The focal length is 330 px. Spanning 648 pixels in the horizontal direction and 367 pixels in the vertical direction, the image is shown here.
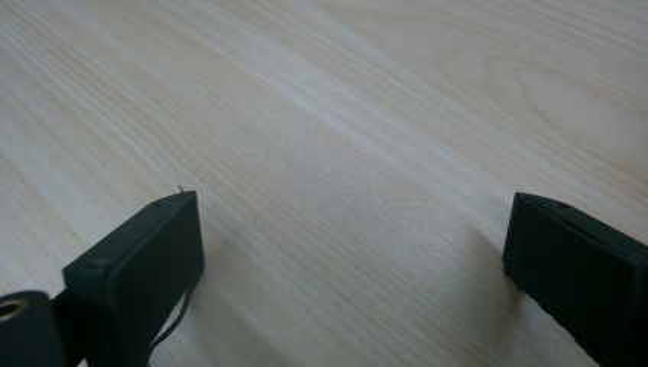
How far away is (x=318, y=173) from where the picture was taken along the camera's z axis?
11.4 cm

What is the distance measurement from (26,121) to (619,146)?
0.717ft

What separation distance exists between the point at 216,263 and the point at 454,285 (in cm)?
7.1

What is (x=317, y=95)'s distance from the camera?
13.0cm

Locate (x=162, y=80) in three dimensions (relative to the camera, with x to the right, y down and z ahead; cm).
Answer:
(-6.5, -4.1, 13.3)

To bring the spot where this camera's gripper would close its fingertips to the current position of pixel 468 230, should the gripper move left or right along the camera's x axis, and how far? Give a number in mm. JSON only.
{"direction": "right", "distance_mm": 37}

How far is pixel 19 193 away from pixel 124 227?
7.6 cm

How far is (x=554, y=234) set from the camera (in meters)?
0.070

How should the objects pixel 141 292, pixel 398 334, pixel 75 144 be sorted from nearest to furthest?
1. pixel 141 292
2. pixel 398 334
3. pixel 75 144

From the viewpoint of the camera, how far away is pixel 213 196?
0.110 meters

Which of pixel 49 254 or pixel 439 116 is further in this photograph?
pixel 439 116

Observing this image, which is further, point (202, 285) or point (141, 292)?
point (202, 285)

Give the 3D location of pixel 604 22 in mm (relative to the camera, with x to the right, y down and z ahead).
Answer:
(127, -73, 149)

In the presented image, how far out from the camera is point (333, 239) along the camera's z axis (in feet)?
0.338

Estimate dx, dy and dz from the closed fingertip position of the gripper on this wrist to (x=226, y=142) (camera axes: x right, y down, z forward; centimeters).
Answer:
(-4.4, -2.1, 0.7)

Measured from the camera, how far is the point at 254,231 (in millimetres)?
104

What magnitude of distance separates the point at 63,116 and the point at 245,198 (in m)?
0.080

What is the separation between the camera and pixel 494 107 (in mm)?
127

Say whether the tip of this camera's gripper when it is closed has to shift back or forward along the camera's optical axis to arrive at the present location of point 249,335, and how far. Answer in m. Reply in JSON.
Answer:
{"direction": "back", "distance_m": 0.022}

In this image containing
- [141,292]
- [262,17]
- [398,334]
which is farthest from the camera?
[262,17]

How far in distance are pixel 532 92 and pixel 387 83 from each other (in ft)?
0.188

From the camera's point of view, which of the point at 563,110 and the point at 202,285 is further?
the point at 563,110

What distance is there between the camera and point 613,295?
5.7 centimetres

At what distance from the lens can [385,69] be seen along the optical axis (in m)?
0.136

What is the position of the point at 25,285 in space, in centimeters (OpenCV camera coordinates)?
(-8.7, 3.0, 9.7)

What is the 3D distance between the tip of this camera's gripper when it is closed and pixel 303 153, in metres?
0.024
